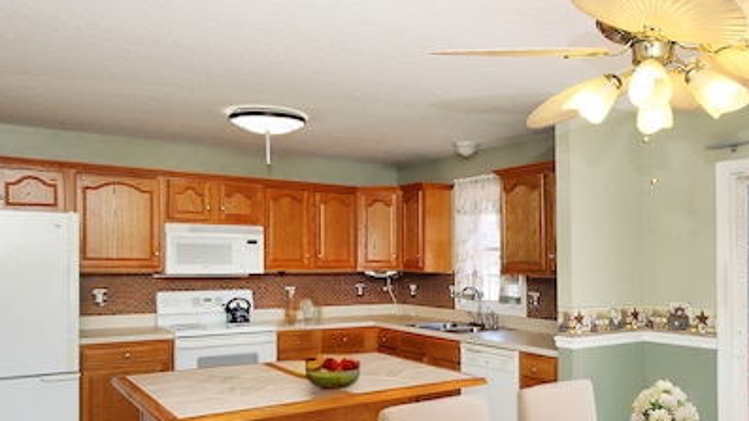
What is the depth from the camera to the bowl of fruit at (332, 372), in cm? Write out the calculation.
Edge pixels: (305, 373), (359, 373)
Physical size parallel to the image plane ~ 22.3 cm
Size in pixels = 359 - 305 = 54 px
Focal length ~ 660 px
Depth = focal length * physical size / size in pixels = 660 * 22.3 / 54 = 272.6 cm
